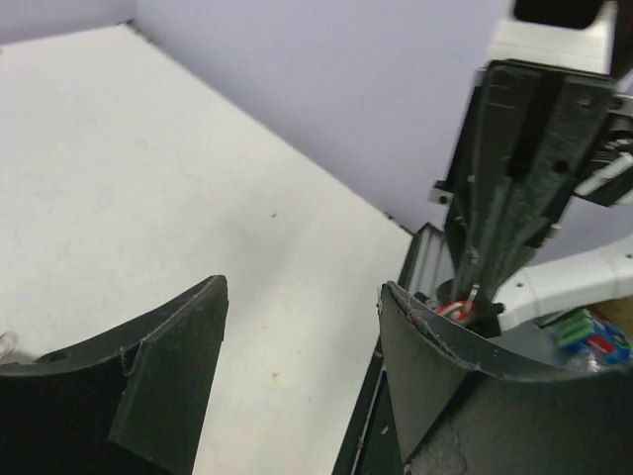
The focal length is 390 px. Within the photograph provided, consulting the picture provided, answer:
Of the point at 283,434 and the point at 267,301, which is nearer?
the point at 283,434

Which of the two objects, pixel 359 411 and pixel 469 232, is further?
pixel 359 411

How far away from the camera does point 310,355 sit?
496mm

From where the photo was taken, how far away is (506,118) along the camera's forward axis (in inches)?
7.66

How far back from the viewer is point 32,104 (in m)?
0.53

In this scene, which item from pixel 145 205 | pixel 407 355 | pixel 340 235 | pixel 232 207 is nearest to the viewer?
pixel 407 355

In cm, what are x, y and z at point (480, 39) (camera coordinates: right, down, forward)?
(25.8, -31.5, 59.9)

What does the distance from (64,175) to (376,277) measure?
1.543ft

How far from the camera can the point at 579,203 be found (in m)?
0.68

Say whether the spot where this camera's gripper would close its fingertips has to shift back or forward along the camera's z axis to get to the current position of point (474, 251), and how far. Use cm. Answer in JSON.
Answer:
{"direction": "forward", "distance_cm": 4.4}

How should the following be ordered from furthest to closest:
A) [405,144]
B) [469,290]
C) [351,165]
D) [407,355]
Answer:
1. [351,165]
2. [405,144]
3. [469,290]
4. [407,355]

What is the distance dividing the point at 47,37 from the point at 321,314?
630mm

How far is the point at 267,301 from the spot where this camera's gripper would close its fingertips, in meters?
0.38

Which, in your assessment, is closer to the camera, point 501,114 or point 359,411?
point 501,114

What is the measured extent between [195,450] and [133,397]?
0.05 m

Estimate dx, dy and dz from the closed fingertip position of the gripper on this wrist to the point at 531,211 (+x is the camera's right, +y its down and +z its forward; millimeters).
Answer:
(113, -32, 44)

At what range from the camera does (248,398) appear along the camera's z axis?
425mm

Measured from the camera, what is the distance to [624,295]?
1.392ft

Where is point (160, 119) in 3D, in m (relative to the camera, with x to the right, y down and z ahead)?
(-0.252, -0.201, 0.633)

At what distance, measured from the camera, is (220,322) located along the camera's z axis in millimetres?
139

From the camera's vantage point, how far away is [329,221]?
0.68 metres

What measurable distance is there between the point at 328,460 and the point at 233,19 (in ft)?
2.41

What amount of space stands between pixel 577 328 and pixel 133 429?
0.89 metres

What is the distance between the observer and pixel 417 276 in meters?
0.70

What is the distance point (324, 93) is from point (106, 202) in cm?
44.2

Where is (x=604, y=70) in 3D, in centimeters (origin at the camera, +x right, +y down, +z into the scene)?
(14.0, -8.3, 18.6)

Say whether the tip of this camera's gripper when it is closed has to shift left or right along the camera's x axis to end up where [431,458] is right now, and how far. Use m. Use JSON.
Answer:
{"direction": "right", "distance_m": 0.029}
